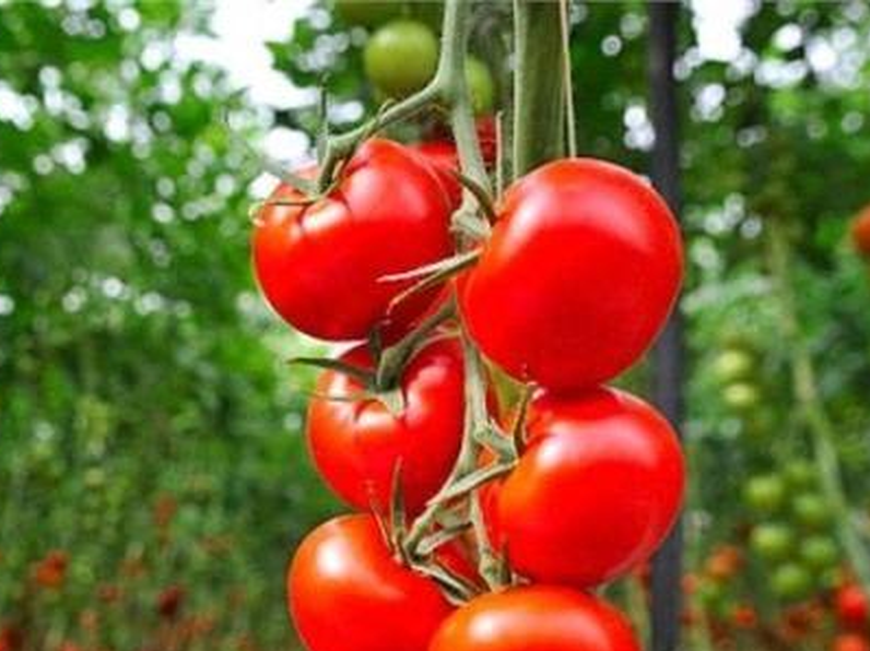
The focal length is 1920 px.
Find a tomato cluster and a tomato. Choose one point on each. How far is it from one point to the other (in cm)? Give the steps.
Tomato cluster: at (416, 433), depth ≈ 66.5 cm
Tomato: at (573, 274), depth ≈ 61.9 cm
Gap in the image plane ≈ 7.0 cm
Depth gap = 66.5 − 61.9 = 4.6 cm
Total distance = √(gap in the image plane² + depth gap²) = √(7.0² + 4.6²) = 8.4 cm
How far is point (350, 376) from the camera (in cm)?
69.2
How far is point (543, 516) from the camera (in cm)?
62.4
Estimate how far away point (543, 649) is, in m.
0.620
